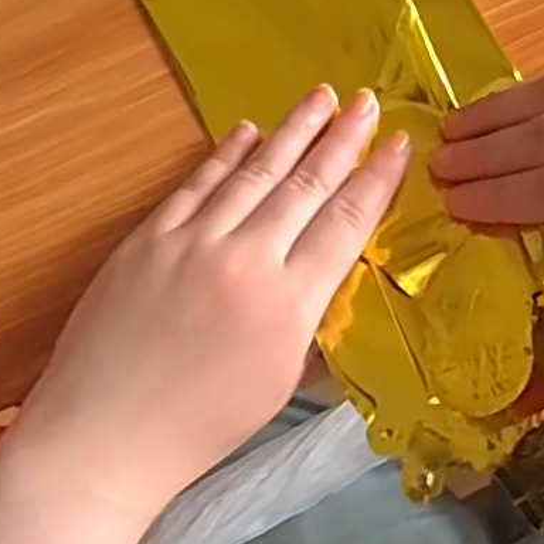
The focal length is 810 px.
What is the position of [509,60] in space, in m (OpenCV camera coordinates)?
(0.098, -0.087, 0.319)

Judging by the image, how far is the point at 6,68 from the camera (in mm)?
354

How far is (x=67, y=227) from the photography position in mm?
340

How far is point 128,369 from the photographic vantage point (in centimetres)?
28.7

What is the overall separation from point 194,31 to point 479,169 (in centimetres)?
13.4

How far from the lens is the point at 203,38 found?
0.337 meters

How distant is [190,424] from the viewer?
0.289 m

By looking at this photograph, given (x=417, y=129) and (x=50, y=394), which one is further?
(x=417, y=129)

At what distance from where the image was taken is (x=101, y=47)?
0.347 metres

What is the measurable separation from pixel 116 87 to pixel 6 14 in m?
0.063

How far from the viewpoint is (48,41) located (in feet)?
1.156

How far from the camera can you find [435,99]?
12.57 inches

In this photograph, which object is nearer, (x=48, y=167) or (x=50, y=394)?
(x=50, y=394)

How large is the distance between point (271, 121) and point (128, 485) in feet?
0.473

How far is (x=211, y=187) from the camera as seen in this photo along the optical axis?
31.1 cm

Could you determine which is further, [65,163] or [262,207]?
[65,163]

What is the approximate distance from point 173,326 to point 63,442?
4.9cm

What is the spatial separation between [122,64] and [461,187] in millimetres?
152

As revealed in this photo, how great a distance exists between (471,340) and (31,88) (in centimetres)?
21.0

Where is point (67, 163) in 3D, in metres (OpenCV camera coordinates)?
(-0.083, -0.046, 0.344)

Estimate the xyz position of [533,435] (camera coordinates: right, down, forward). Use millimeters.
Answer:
(94, 58, 291)
